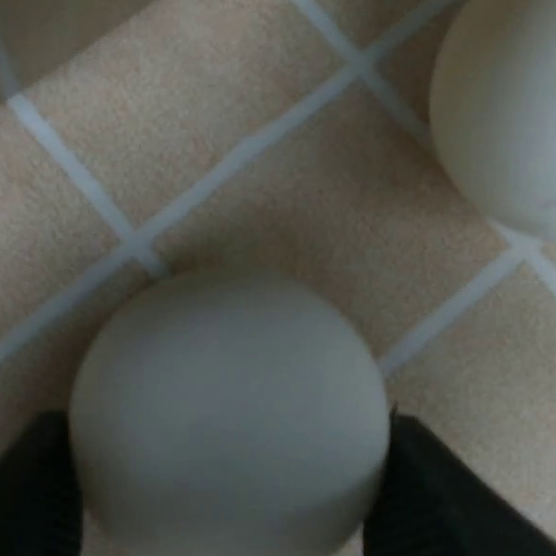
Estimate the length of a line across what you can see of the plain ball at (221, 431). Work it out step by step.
True size ≈ 3.9 cm
Edges: (71, 431), (388, 431)
Size in pixels = 388 - 71 = 317 px
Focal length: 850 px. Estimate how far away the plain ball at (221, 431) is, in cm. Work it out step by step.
Distance = focal length * true size / size in pixels = 850 * 3.9 / 317 = 10.5 cm
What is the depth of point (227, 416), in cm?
9.8
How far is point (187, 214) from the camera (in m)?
0.142
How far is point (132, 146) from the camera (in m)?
0.144
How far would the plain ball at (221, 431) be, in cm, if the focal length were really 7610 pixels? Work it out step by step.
Distance = focal length * true size / size in pixels = 7610 * 3.9 / 317 = 93.6 cm
